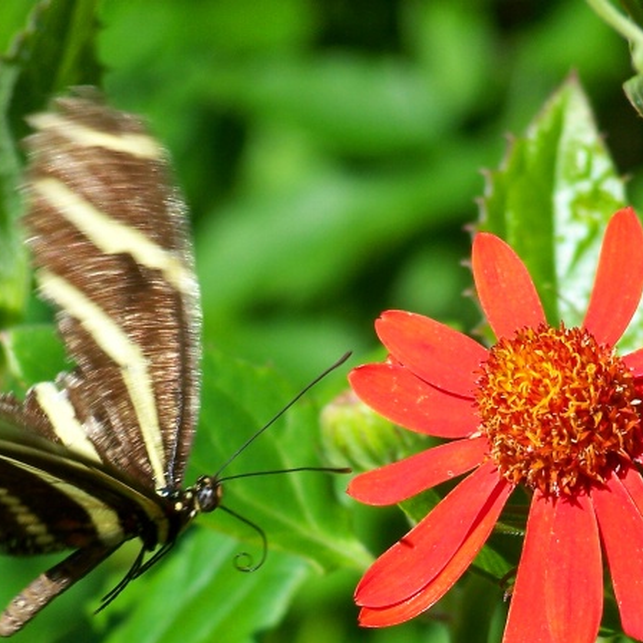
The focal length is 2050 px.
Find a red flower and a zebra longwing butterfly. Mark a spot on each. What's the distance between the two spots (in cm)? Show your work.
Red flower: pixel (564, 454), depth ~ 21.4 cm
Zebra longwing butterfly: pixel (116, 378), depth ~ 23.8 cm
Difference in the image plane ~ 5.1 cm
Depth difference = 23.8 - 21.4 = 2.4 cm
Total distance = sqrt(difference in the image plane**2 + depth difference**2) = sqrt(5.1**2 + 2.4**2) = 5.6 cm
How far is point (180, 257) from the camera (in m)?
0.24
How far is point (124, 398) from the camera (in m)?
0.24
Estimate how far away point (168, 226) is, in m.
0.24
